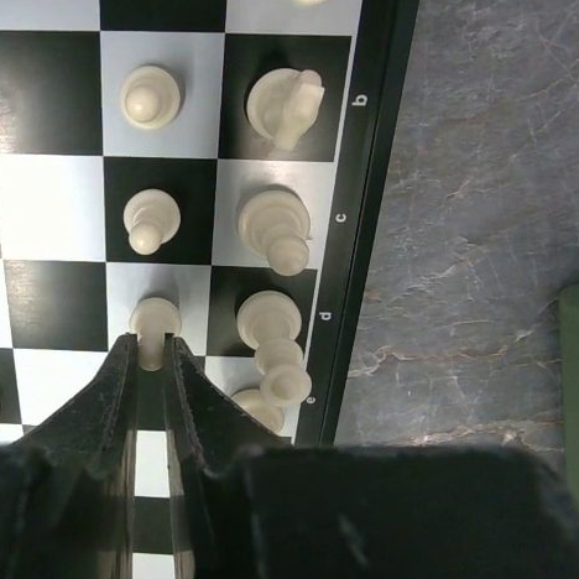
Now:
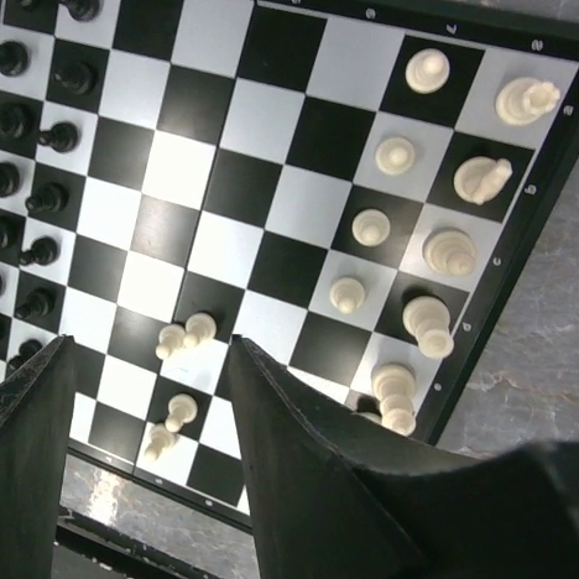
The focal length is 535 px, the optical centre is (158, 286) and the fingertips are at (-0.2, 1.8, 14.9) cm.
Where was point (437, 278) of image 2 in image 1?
[268, 266]
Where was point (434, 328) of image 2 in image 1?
[280, 340]
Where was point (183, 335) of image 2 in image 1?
out of view
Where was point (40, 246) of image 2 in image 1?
out of view
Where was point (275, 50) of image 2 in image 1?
out of view
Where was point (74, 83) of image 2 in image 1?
out of view
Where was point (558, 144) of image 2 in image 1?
[381, 20]
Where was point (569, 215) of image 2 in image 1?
[418, 121]
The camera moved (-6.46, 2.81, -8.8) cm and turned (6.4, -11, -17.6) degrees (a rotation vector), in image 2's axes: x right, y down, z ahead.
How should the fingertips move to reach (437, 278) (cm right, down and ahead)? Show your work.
In image 1: (268, 266)
Lens distortion: small
With the camera's turn undone = (268, 266) rotated by (-6.4, 11, 17.6) degrees = (372, 379)
Parallax in y = 379 − 278 = 101 px
Pixels from centre = 379 − 286 = 93 px
Depth = (focal length × move down − pixels from centre × move ahead) / parallax = (535 × 2.81 − 93 × (-8.8)) / 101 = (1503.35 − (-818.4)) / 101 = 2321.75 / 101 = 23.0 cm
Right of the camera = (x − centre x) × depth / focal length = (437 − 158) × 23.0 / 535 = 12.0 cm
Down from the camera = (y − centre y) × depth / focal length = (278 − 286) × 23.0 / 535 = -0.3 cm
Offset = (right, down, depth) − fingertips = (12.0, -0.3, 23.0) − (-0.2, 1.8, 14.9) = (12.2, -2.1, 8.1) cm
Would closing now pinch that exact spot? no
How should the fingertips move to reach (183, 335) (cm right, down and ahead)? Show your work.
In image 1: out of view, so can't triangulate
Depth ≈ 27.8 cm
Right of the camera = (x − centre x) × depth / focal length = (183 − 158) × 27.8 / 535 = 1.3 cm
Down from the camera = (y − centre y) × depth / focal length = (335 − 286) × 27.8 / 535 = 2.5 cm
Offset = (right, down, depth) − fingertips = (1.3, 2.5, 27.8) − (-0.2, 1.8, 14.9) = (1.5, 0.7, 12.9) cm
Would closing now pinch that exact spot? no
